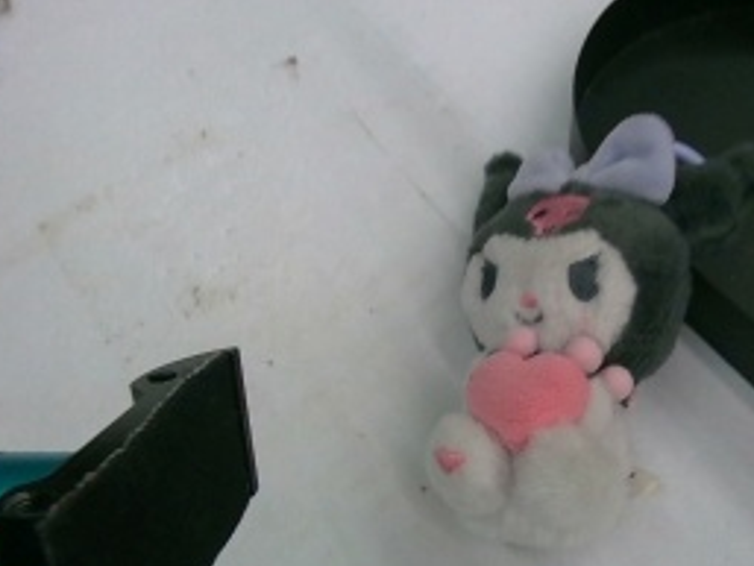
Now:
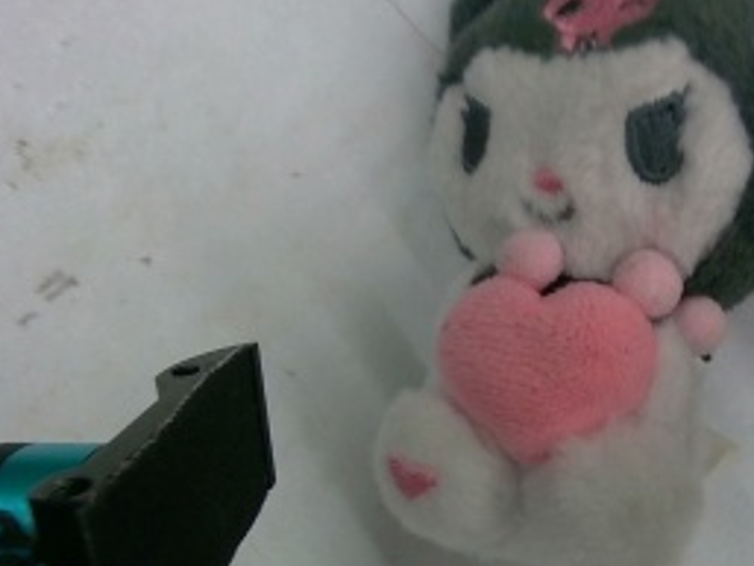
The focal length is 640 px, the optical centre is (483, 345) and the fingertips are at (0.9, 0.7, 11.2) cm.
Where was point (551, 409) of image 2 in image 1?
[528, 413]
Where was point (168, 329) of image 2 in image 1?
[281, 406]
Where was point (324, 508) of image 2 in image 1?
[380, 525]
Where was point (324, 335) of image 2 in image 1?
[386, 410]
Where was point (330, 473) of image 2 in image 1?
[384, 501]
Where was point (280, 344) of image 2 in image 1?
[356, 416]
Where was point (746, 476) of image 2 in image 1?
[671, 507]
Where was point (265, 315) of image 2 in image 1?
[347, 397]
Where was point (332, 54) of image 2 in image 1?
[399, 239]
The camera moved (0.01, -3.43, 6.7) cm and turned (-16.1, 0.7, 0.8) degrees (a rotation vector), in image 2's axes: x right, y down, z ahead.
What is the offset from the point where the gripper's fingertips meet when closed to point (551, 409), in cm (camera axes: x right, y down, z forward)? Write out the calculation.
Same point in image 1: (528, 413)
Lens distortion: small
With the camera's turn undone = (528, 413) rotated by (16.1, -0.7, -0.8) degrees = (520, 231)
Shift in y = 231 - 409 = -178 px
Pixels from centre = 231 - 345 = -114 px
Depth = (focal length * move down - pixels from centre * move ahead) / shift = (640 * (-3.43) - (-114) * 6.7) / (-178) = (-2195.2 - (-763.8)) / (-178) = -1431.4 / (-178) = 8.0 cm
Right of the camera = (x - centre x) * depth / focal length = (551 - 483) * 8.0 / 640 = 0.8 cm
Down from the camera = (y - centre y) * depth / focal length = (409 - 345) * 8.0 / 640 = 0.8 cm
Offset = (right, down, depth) - fingertips = (0.8, 0.8, 8.0) - (0.9, 0.7, 11.2) = (-0.1, 0.1, -3.2) cm
Between the fingers? maybe
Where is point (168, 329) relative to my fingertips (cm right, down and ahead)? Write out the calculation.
Same point in image 1: (281, 406)
Lens distortion: small
With the camera's turn undone = (281, 406) rotated by (16.1, -0.7, -0.8) degrees = (269, 227)
Shift in y = 227 - 329 = -102 px
Pixels from centre = 227 - 345 = -118 px
Depth = (focal length * move down - pixels from centre * move ahead) / shift = (640 * (-3.43) - (-118) * 6.7) / (-102) = (-2195.2 - (-790.6)) / (-102) = -1404.6 / (-102) = 13.8 cm
Right of the camera = (x - centre x) * depth / focal length = (168 - 483) * 13.8 / 640 = -6.8 cm
Down from the camera = (y - centre y) * depth / focal length = (329 - 345) * 13.8 / 640 = -0.3 cm
Offset = (right, down, depth) - fingertips = (-6.8, -0.3, 13.8) - (0.9, 0.7, 11.2) = (-7.7, -1.0, 2.6) cm
Between the fingers? no
